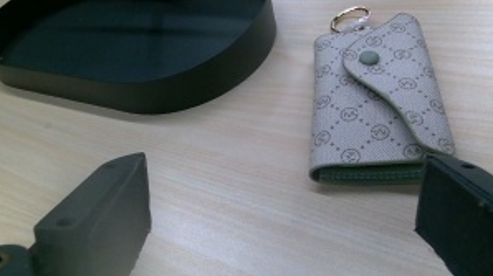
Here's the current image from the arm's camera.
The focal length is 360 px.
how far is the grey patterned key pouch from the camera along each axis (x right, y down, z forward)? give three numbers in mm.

62, -16, 173

